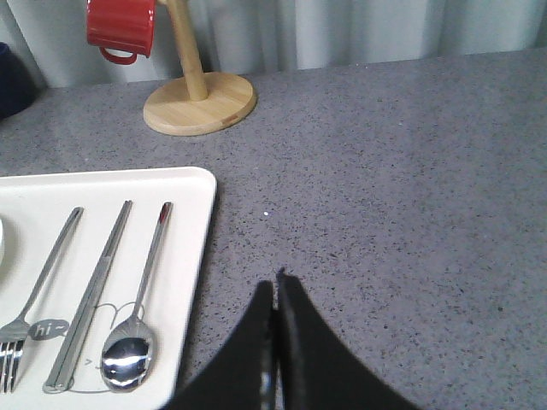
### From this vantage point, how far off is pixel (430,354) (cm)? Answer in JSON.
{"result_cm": 28.3}

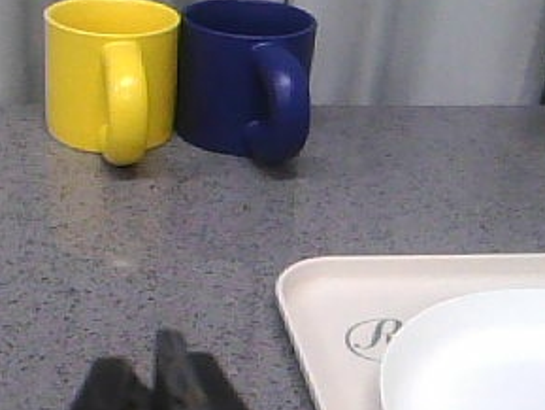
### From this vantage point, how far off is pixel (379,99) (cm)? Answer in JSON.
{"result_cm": 72.6}

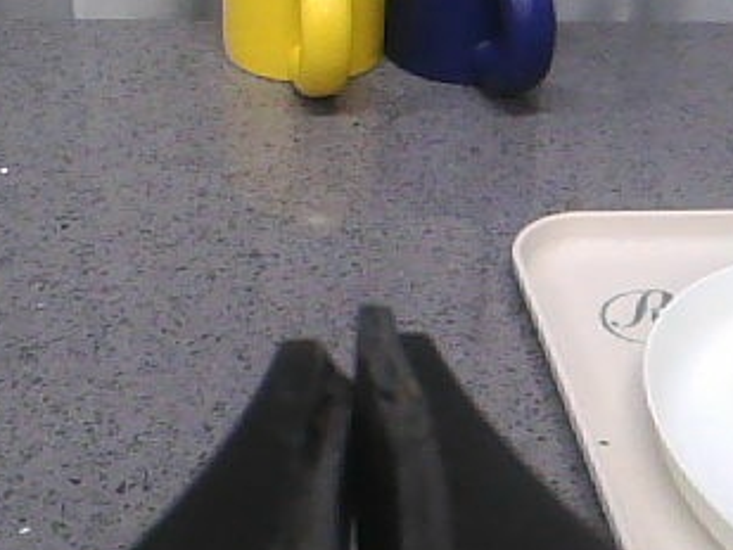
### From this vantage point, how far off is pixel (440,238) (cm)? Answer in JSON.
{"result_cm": 47.2}

